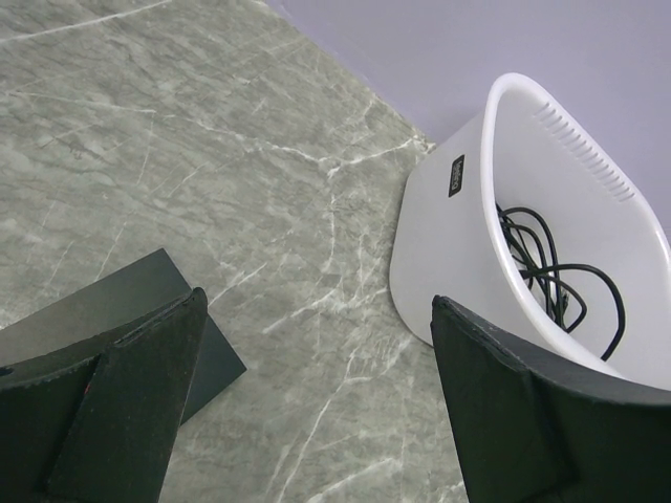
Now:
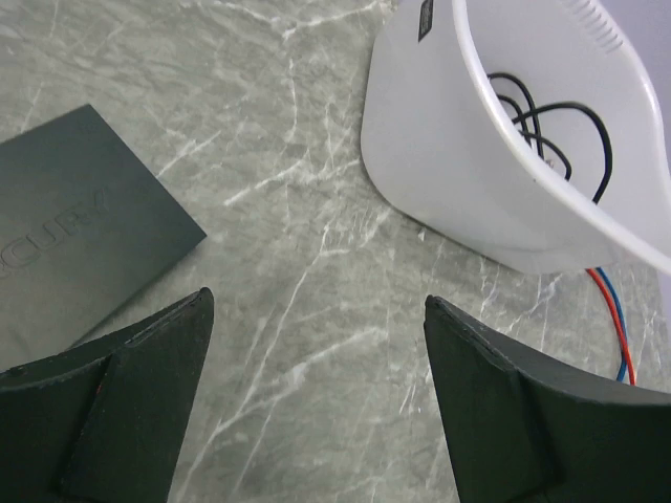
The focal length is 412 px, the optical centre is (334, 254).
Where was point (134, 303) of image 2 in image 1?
hidden
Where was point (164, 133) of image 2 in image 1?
[218, 265]
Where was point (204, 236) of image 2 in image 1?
[243, 368]
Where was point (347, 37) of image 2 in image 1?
[383, 172]
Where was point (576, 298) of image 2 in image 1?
hidden
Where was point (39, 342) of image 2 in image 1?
hidden
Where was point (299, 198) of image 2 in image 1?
[329, 326]
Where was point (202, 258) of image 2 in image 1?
[238, 384]
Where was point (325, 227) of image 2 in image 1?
[351, 355]
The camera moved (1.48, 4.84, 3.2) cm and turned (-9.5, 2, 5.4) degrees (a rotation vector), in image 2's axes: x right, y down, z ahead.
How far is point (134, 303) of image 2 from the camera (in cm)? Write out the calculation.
In image 1: hidden, so can't triangulate
Depth ≈ 24.1 cm
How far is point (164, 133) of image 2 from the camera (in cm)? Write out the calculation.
In image 1: (218, 265)
Lens distortion: small
Corrected for the turn = (218, 265) rotated by (9.5, -2, -5.4) degrees = (200, 208)
Shift in y = 208 - 133 = 75 px
Pixels from centre = 208 - 254 = -46 px
Depth = (focal length * move down - pixels from centre * move ahead) / shift = (412 * 4.84 - (-46) * 3.2) / 75 = (1994.08 - (-147.2)) / 75 = 2141.28 / 75 = 28.6 cm
